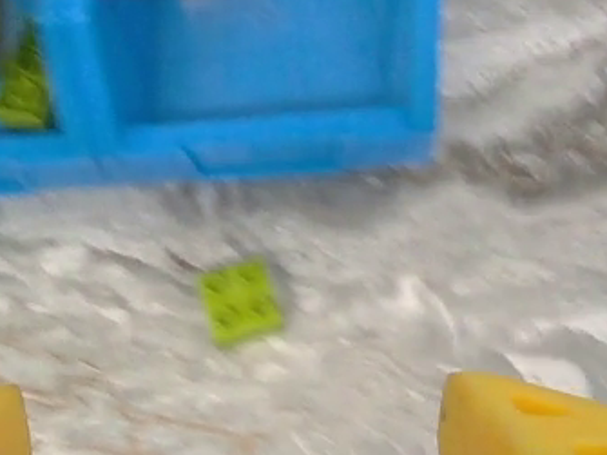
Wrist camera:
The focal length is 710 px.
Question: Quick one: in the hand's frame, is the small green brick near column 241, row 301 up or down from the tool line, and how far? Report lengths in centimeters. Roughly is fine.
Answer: Move 13 cm down.

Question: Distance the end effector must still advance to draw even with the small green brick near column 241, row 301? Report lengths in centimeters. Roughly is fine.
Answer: Close to 19 cm.

